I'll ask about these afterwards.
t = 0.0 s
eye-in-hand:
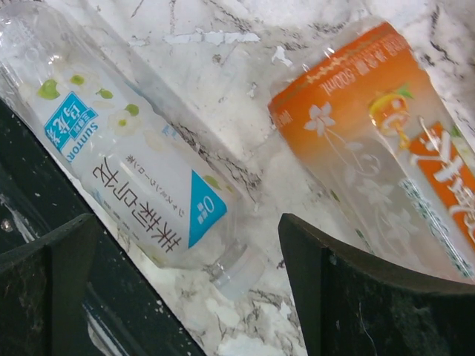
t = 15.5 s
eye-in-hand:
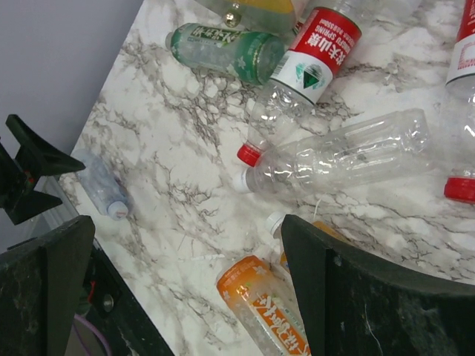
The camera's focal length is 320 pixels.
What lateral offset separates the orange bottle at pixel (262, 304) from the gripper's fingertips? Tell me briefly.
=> 73 millimetres to the right, more or less.
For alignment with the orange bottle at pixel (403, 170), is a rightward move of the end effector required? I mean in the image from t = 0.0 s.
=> yes
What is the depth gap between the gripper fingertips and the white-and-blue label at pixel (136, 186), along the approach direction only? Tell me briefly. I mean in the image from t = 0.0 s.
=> 22 millimetres in the pointing direction.
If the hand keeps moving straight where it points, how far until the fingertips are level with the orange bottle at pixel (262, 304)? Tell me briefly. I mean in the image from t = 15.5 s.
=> Around 35 millimetres to go.
